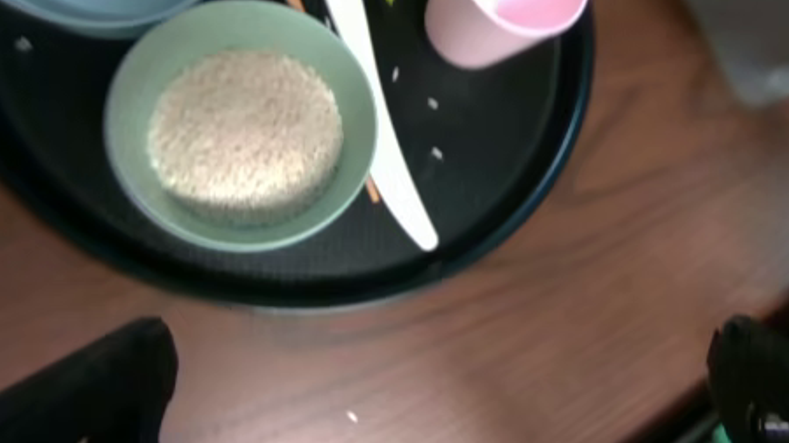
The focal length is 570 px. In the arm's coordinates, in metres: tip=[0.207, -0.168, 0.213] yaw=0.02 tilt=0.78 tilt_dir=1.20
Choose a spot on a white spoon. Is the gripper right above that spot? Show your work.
White spoon: pixel (393, 179)
Where the gripper would land: (293, 308)
Offset right in the picture ≈ 0.053 m
Offset up in the picture ≈ 0.072 m
Picture right, in the arm's axes = (cos(yaw), sin(yaw)) = (cos(0.02), sin(0.02)) = (1.000, 0.020)
Picture up, in the arm's axes = (-sin(yaw), cos(yaw)) = (-0.020, 1.000)
Move = offset right × picture right + offset up × picture up = 0.053 × (1.000, 0.020) + 0.072 × (-0.020, 1.000) = (0.052, 0.073) m
New position = tip + move = (0.207, -0.168) + (0.052, 0.073) = (0.259, -0.095) m
Length of the move = √(0.052² + 0.073²) = 0.090 m
Lined up (within 0.02 m)? 0.090 ≥ 0.02, so no
